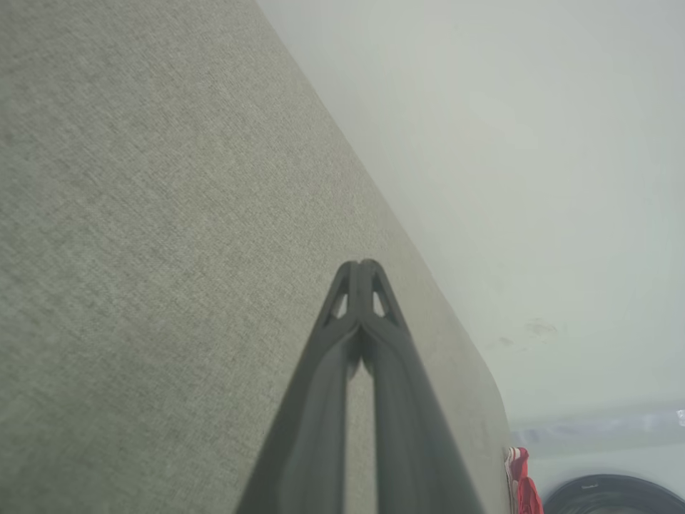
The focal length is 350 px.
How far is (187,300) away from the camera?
178mm

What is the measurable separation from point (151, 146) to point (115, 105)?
0.02 meters

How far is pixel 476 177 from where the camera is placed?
0.63 m

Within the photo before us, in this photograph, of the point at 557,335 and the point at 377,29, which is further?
the point at 557,335

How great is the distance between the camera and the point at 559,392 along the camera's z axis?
1.01 m

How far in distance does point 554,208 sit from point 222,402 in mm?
674

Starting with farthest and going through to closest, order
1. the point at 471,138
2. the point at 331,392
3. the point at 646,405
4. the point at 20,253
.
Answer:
1. the point at 646,405
2. the point at 471,138
3. the point at 20,253
4. the point at 331,392

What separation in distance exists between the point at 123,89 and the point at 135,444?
166 millimetres

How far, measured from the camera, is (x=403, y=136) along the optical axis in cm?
61.5

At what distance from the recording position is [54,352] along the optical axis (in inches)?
5.29

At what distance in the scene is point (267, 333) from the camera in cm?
21.0

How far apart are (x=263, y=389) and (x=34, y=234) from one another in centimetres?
12.5

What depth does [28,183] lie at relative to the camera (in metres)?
0.14

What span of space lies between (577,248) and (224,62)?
0.73 m

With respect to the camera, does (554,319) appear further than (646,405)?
No

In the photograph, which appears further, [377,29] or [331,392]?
[377,29]

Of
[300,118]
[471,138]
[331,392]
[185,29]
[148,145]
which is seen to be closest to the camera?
[331,392]

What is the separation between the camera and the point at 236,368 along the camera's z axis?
189 mm

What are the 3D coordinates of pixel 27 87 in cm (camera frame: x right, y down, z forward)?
(-12.9, -7.0, 14.7)

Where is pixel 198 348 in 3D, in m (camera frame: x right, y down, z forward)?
(-0.069, 0.044, 0.176)

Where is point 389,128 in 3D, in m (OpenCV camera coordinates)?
(0.085, -0.232, 0.613)

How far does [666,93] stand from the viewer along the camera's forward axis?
0.47 meters

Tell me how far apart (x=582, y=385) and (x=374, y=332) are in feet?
3.91
